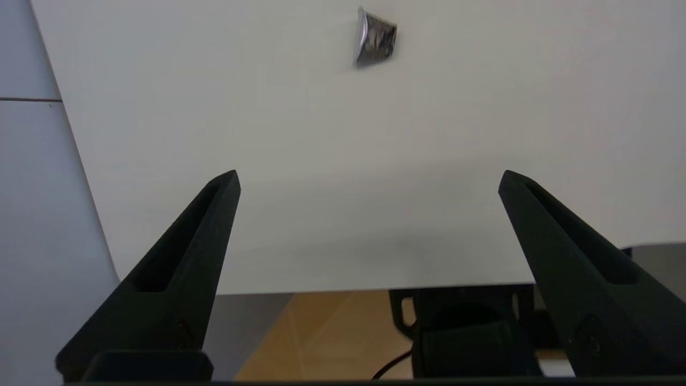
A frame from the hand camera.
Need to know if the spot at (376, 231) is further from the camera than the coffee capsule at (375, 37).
yes
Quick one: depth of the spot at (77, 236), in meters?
about 0.336 meters
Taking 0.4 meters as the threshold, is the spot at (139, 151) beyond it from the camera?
no
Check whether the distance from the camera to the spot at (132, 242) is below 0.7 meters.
yes
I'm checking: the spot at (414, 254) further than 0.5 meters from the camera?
no
